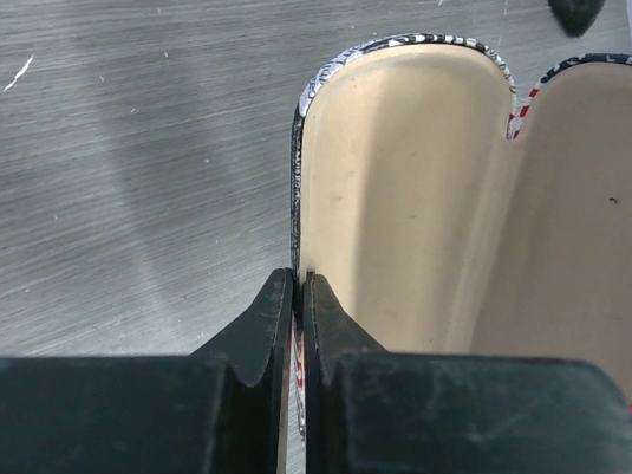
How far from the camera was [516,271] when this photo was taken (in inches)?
5.27

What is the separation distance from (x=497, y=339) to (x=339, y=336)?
0.236 feet

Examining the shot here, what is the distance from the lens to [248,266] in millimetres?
316

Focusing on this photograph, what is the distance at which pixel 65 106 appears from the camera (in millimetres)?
255

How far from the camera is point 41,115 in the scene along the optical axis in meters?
0.249

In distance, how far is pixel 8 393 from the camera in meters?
0.032

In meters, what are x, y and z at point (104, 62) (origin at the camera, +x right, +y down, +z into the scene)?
(-0.125, -0.103, 0.265)

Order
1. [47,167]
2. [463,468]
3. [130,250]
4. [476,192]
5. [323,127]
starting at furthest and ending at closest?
[130,250]
[47,167]
[476,192]
[323,127]
[463,468]

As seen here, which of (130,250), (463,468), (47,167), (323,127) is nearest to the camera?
(463,468)

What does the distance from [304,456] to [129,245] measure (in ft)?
0.657

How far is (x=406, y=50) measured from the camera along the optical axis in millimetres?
108

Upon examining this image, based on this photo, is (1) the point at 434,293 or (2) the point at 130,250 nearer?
(1) the point at 434,293

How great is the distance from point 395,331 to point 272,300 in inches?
2.45

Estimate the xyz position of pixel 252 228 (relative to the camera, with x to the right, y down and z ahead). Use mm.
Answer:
(-44, -6, 317)

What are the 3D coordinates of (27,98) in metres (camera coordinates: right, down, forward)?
(-0.158, -0.076, 0.245)

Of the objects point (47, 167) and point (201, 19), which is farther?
point (201, 19)

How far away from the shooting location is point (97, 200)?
26.5 cm

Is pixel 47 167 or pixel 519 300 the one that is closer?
pixel 519 300

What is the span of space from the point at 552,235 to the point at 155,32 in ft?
0.850

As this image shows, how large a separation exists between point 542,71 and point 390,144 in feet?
1.473

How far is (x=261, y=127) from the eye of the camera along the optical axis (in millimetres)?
319

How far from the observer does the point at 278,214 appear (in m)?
0.327

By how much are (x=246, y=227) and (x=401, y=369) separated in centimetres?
28.6
